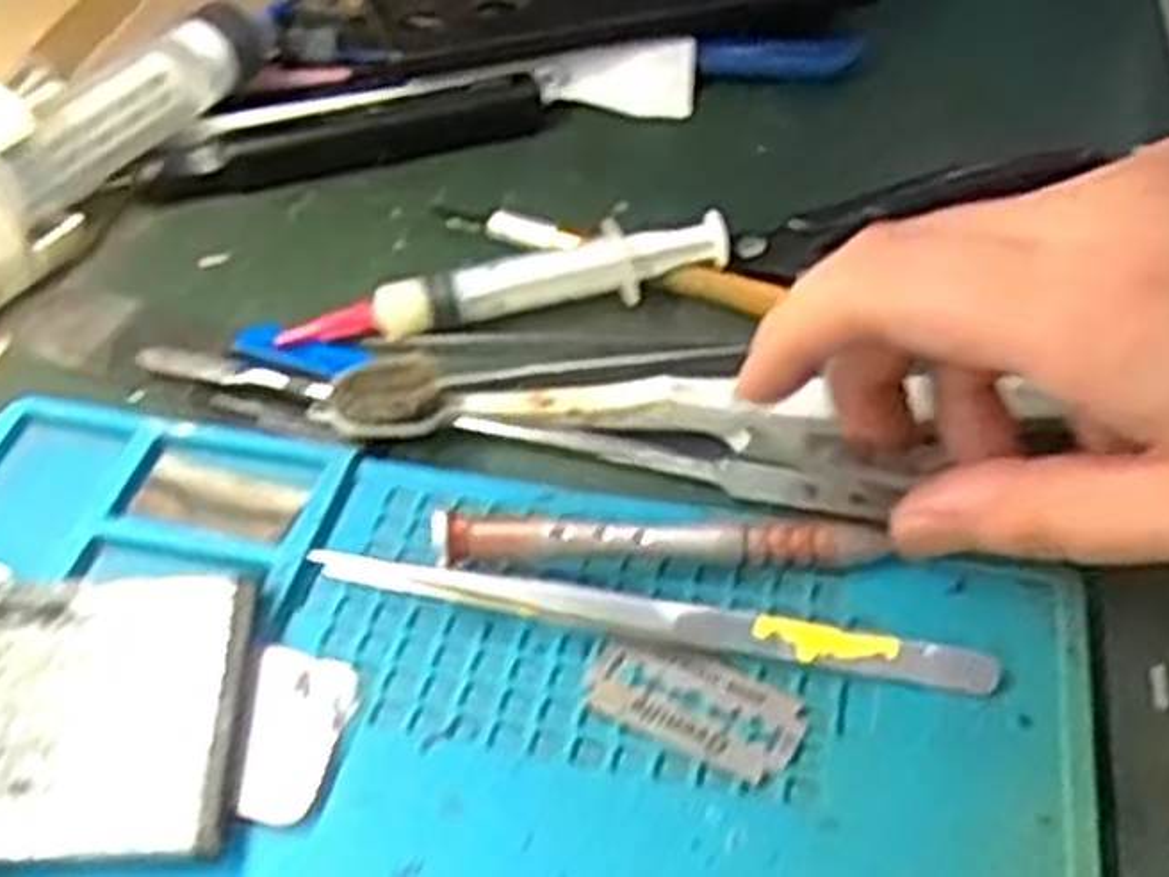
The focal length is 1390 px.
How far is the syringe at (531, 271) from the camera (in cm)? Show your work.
Edges: (285, 330), (731, 253)
Real size across the view ≈ 11.6 cm
Apparent size = √((731 − 285)² + (330 − 253)²) = 453 px
Distance = focal length × real size ÷ apparent size = 1390 × 11.6 ÷ 453 = 35.6 cm
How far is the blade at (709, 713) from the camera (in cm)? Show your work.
Edges: (597, 655), (799, 749)
Real size across the view ≈ 4.3 cm
Apparent size = √((799 − 597)² + (749 − 655)²) = 223 px
Distance = focal length × real size ÷ apparent size = 1390 × 4.3 ÷ 223 = 26.8 cm
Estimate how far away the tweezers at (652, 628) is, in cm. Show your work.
Edges: (307, 558), (1002, 677)
Real size across the view ≈ 14.1 cm
Apparent size = √((1002 − 307)² + (677 − 558)²) = 705 px
Distance = focal length × real size ÷ apparent size = 1390 × 14.1 ÷ 705 = 27.8 cm
